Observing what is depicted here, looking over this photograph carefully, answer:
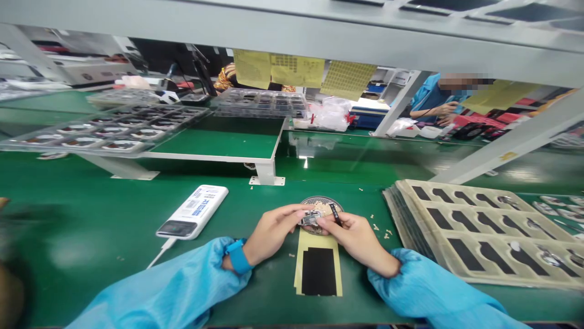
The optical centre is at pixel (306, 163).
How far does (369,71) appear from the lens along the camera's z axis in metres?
0.494

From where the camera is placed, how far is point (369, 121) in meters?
0.799

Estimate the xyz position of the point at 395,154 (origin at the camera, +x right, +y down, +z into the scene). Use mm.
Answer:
(442, -60, 706)

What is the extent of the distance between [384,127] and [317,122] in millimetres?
335

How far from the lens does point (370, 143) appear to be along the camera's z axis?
0.792m

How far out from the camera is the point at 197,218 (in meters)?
0.296

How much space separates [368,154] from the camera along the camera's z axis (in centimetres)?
82.5

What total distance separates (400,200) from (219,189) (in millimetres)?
449

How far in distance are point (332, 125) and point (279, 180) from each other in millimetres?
490

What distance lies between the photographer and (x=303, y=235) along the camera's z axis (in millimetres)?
311

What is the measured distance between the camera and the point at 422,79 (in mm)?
515

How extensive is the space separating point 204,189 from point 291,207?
0.792 ft

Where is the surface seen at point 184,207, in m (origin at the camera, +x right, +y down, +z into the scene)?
(-0.270, 0.128, 0.312)

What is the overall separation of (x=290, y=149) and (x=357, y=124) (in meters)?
0.415

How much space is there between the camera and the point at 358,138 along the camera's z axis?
0.808m

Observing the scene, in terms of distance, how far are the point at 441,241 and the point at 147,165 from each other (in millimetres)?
731

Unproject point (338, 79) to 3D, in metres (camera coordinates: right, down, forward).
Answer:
(0.116, -0.403, 0.514)

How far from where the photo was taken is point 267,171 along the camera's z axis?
34.6 centimetres
